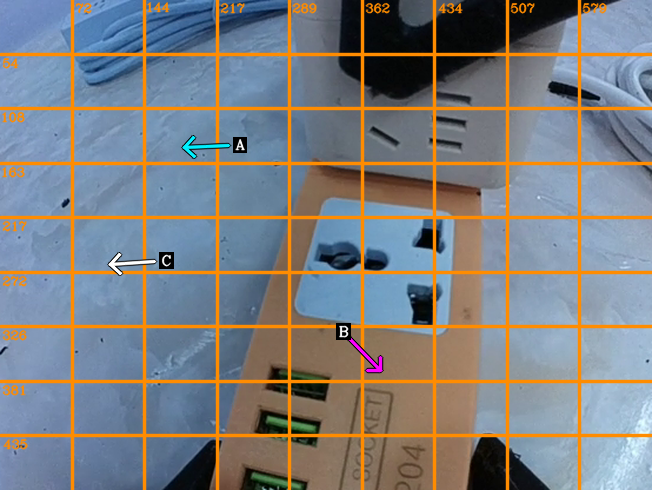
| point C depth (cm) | 14.2 |
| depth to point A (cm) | 17.5 |
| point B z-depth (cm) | 8.0 |
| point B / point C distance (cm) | 11.3 |
